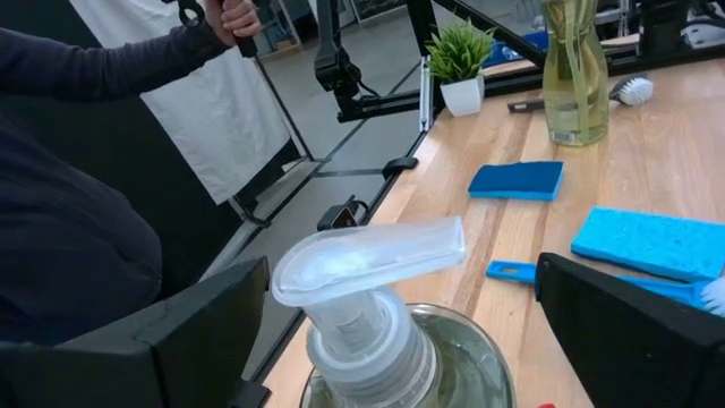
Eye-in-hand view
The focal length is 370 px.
Input: A hand reaching in from which edge of the photo is less likely to knock the blue sponge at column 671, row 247, left or right?
Output: left
Input: Should the camera pan left to bring the bottle at column 574, row 66 to the centre of the shot?
Output: no
